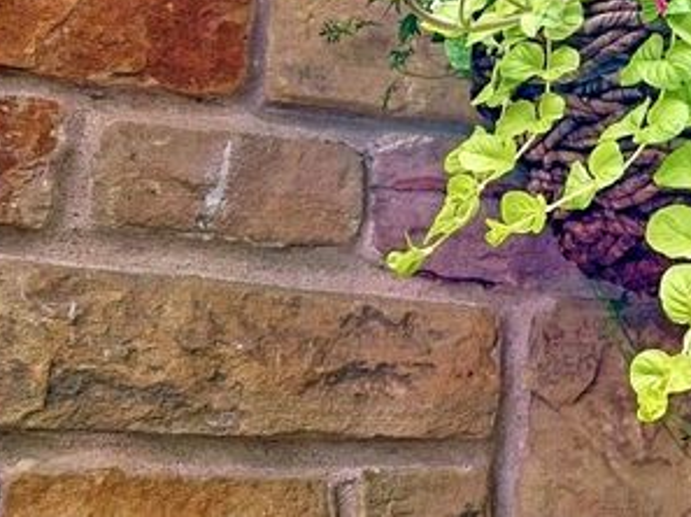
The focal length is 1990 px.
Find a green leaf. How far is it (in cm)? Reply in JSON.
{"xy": [482, 154], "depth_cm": 109.2}
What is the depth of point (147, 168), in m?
1.241
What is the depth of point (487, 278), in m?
1.324
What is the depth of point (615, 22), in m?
1.094
